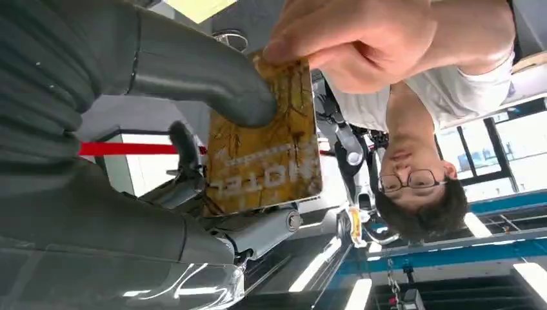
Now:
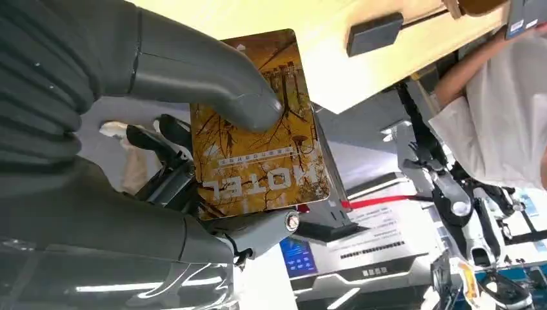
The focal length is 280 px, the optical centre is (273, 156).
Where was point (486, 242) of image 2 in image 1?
[371, 188]
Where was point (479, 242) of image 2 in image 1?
[365, 188]
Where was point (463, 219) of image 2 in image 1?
[355, 169]
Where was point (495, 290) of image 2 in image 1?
[374, 229]
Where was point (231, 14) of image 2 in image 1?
out of view
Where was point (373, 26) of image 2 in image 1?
out of view
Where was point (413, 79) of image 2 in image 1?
hidden
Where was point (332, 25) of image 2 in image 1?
out of view
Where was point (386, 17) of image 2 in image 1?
out of view
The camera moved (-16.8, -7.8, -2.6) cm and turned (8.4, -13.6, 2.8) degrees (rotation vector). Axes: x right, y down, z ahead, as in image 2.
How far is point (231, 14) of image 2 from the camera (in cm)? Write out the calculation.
In image 1: out of view, so can't triangulate
Estimated depth: about 28.2 cm
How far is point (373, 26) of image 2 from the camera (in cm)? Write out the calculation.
In image 1: out of view, so can't triangulate
Estimated depth: about 35.7 cm
